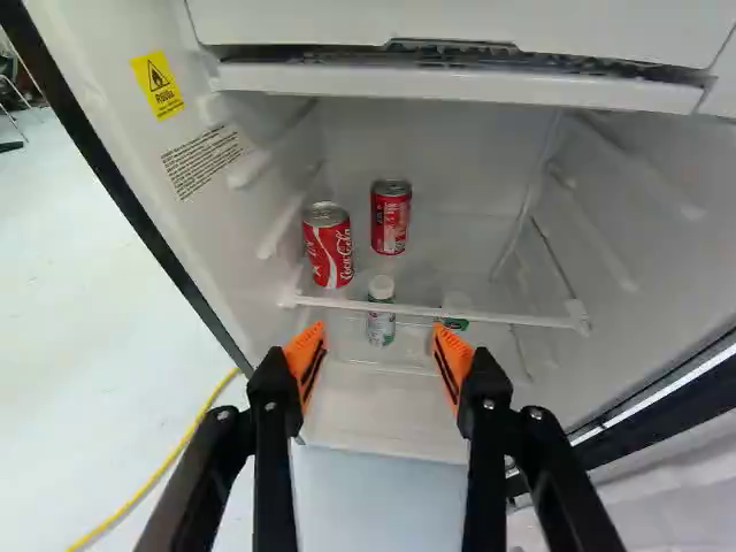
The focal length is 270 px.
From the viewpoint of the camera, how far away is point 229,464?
0.367 ft

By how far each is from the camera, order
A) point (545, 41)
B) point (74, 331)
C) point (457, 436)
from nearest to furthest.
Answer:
point (545, 41) → point (457, 436) → point (74, 331)

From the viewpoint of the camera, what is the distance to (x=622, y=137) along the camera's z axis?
12.13 inches

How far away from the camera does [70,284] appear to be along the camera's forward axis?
906 millimetres

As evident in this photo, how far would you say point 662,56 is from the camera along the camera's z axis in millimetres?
163

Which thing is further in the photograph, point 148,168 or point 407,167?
point 407,167

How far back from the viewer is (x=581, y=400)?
1.138ft

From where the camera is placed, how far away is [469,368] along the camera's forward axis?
143 millimetres

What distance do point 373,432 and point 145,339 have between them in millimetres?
680

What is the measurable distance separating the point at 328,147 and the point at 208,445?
482mm

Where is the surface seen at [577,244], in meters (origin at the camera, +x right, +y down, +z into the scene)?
(0.273, -0.059, 0.374)

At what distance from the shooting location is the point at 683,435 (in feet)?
0.734

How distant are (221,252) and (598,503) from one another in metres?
0.280

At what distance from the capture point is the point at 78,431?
0.587m

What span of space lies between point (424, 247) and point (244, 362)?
1.386 feet

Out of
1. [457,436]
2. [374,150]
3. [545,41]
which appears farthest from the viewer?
[457,436]

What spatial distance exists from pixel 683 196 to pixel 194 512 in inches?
15.21

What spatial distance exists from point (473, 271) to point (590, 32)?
0.497 m

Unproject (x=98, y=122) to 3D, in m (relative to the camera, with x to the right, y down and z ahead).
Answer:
(-0.155, -0.091, 0.146)

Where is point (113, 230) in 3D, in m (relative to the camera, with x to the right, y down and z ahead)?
(-1.111, -0.238, 1.126)

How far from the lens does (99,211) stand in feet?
4.064

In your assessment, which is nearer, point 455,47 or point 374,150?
point 455,47

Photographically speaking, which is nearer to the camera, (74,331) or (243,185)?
(243,185)
